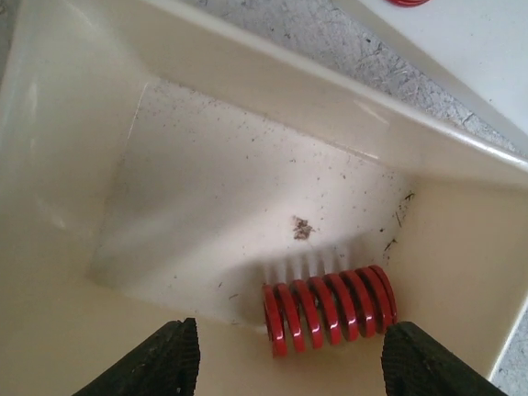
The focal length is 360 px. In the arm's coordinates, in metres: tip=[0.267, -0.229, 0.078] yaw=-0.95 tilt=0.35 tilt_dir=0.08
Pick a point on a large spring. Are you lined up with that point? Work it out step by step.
Large spring: at (349, 304)
Spot straight below the gripper: (273, 280)
Gap right in the image ~ 0.028 m
Gap up in the image ~ -0.008 m
Image right, in the arm's axes = (cos(yaw), sin(yaw)) = (cos(-0.95), sin(-0.95)) = (0.582, -0.813)
Image up, in the arm's axes = (-sin(yaw), cos(yaw)) = (0.813, 0.582)
Move = gap right * image right + gap up * image up = 0.028 * (0.582, -0.813) + (-0.008) * (0.813, 0.582) = (0.010, -0.027) m
Goal = tip + move = (0.267, -0.229) + (0.010, -0.027) = (0.277, -0.256) m
Distance to move = sqrt(0.010**2 + (-0.027)**2) = 0.029 m
Lined up (within 0.02 m)? 0.029 >= 0.02, so no
